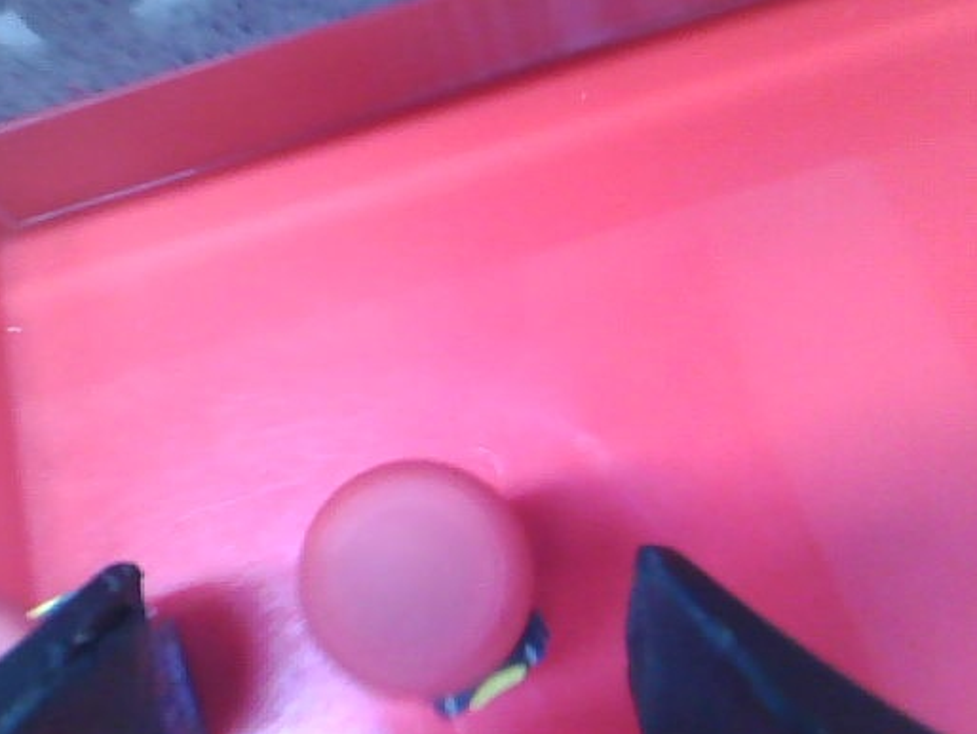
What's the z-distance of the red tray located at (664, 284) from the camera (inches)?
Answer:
Somewhere near 9.2in.
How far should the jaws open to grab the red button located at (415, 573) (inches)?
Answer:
Around 1.4in across.
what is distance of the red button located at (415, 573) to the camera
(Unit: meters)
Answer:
The camera is 0.146m from the red button located at (415, 573).
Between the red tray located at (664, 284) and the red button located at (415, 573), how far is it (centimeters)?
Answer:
It's about 12.2cm.
